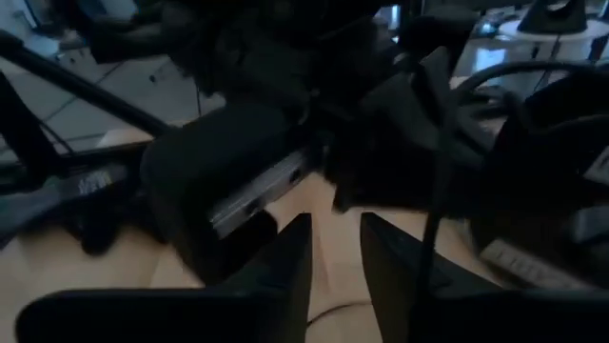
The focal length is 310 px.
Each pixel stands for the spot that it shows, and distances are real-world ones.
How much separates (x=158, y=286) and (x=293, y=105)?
0.27 meters

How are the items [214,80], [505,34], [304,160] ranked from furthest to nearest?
1. [505,34]
2. [214,80]
3. [304,160]

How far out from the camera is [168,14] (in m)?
0.16

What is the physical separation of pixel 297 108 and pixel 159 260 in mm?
285

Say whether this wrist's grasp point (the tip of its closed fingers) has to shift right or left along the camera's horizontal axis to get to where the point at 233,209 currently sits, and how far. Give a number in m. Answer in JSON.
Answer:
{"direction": "left", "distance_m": 0.033}

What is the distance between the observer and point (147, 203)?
37.3 centimetres

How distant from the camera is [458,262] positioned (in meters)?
0.28

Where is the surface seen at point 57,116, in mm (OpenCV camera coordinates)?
(-2214, -494, 2721)

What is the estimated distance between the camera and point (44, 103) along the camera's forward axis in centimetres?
292.4

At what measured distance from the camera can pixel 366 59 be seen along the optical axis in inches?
4.95

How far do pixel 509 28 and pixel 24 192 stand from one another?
179.4cm

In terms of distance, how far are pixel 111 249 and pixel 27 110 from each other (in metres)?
0.23

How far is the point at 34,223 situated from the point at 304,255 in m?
0.44

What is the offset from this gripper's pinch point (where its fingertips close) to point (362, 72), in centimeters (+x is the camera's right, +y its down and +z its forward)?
(1.1, -5.8, 1.4)

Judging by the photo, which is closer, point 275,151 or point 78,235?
point 275,151

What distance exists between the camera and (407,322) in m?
0.07

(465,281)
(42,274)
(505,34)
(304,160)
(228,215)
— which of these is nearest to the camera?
(465,281)

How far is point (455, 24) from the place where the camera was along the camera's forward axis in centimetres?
15.7

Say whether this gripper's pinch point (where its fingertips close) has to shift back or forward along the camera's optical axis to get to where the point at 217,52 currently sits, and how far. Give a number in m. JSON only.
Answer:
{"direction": "forward", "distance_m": 0.039}

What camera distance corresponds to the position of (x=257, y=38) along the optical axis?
0.442ft

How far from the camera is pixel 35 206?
377 millimetres

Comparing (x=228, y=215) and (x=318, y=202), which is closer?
(x=228, y=215)

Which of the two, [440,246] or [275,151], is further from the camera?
[440,246]

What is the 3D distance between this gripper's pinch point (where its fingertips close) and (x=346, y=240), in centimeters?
22.1

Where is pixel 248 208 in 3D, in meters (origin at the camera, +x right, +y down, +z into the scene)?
(-0.018, 0.011, 0.099)

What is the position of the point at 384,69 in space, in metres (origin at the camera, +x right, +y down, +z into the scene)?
(0.032, -0.043, 0.128)

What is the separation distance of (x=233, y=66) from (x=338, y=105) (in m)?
0.06
